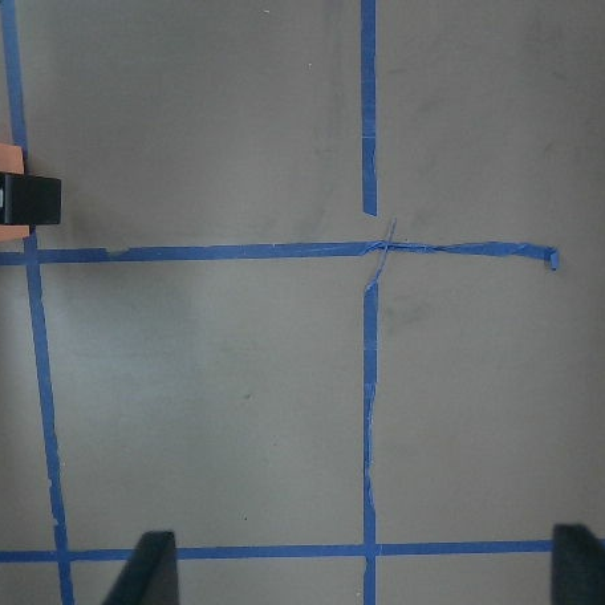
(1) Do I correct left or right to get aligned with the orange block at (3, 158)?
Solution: left
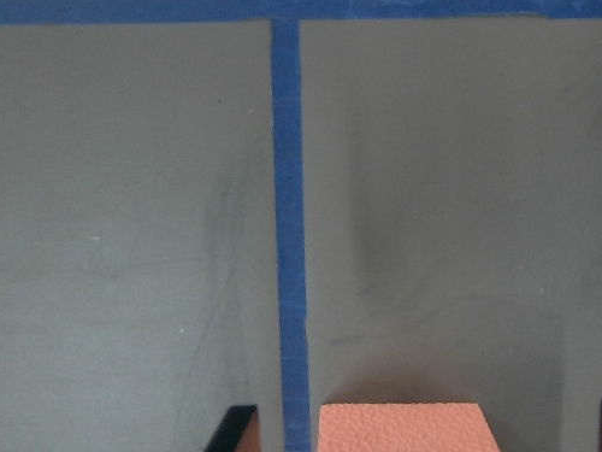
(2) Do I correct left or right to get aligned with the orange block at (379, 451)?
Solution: left
